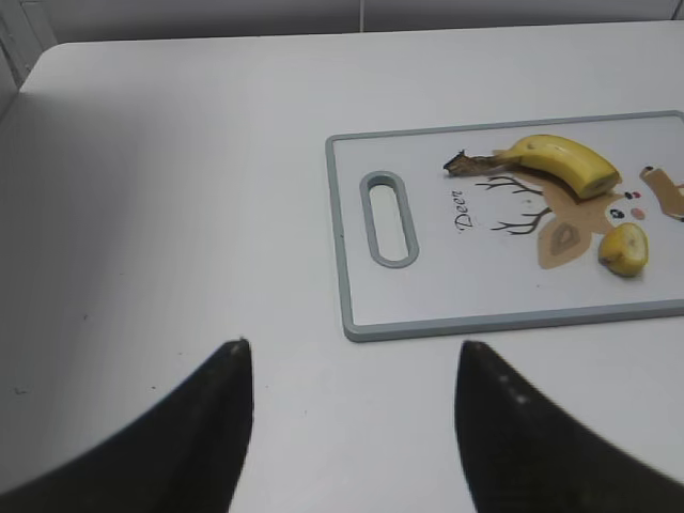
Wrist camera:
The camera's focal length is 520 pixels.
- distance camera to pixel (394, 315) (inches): 15
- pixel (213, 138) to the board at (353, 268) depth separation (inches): 4
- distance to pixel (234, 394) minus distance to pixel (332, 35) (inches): -21
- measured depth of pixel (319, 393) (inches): 14
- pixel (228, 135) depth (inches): 21
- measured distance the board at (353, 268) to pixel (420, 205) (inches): 4
